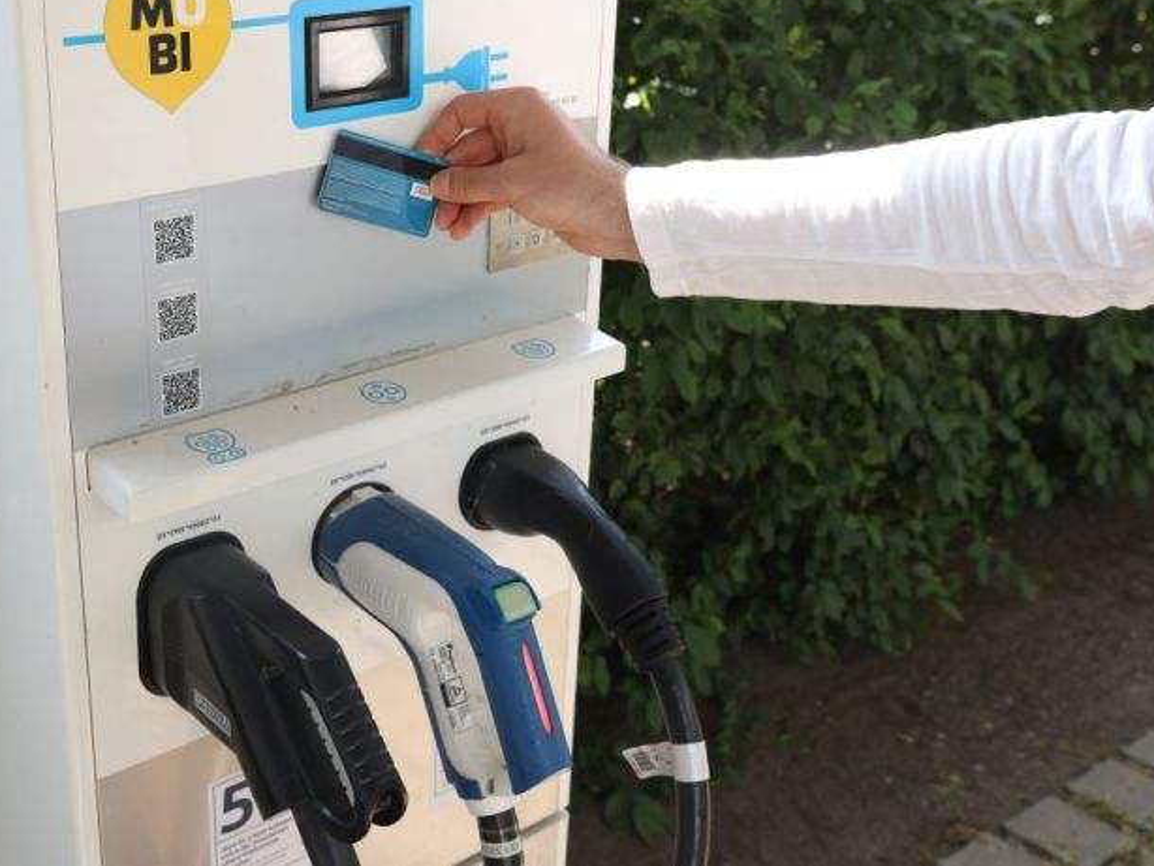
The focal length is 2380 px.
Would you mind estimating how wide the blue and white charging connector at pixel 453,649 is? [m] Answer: 0.09
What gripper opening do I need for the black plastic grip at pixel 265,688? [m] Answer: 0.10
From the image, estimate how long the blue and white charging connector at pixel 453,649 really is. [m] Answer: 0.27
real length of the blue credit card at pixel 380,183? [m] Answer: 0.08
